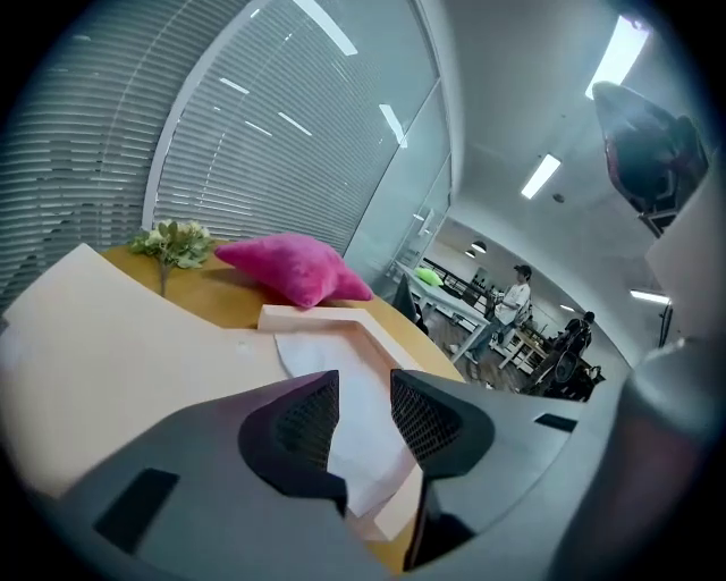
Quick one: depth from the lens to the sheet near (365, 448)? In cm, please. Looks like 17.8 centimeters.
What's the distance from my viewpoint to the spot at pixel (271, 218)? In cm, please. Close to 69.4 centimeters.
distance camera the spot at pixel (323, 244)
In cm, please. Looks like 44.0 centimeters.
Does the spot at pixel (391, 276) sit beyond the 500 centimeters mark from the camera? No.
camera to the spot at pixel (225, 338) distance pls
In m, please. Its depth is about 0.216 meters.
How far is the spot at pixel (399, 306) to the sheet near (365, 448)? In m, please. Roughly 1.052 meters in a straight line.
